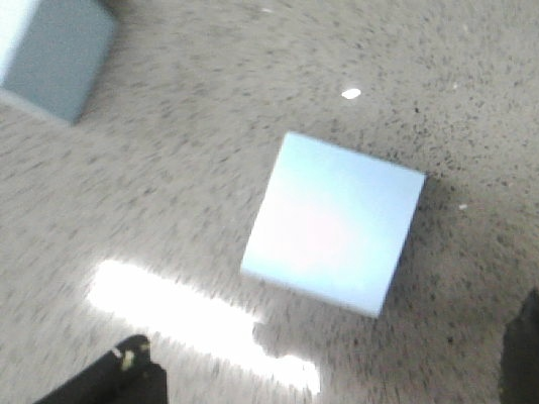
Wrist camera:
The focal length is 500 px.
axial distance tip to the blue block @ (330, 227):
8.2 centimeters
